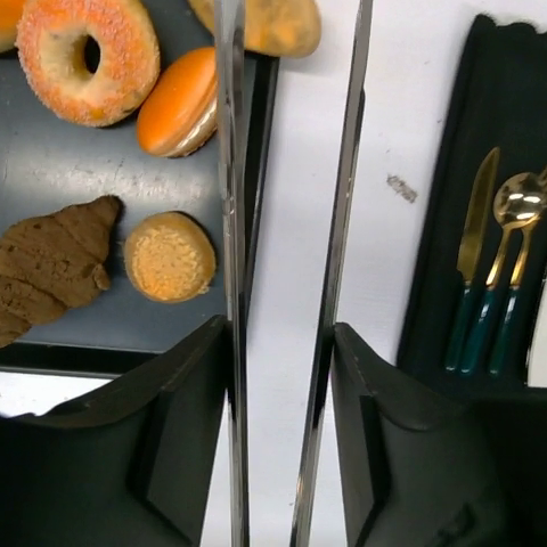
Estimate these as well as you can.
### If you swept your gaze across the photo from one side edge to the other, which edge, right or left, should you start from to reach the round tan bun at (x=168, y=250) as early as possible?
left

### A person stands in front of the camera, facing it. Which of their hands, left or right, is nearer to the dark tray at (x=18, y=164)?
right

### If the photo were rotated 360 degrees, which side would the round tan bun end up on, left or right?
left

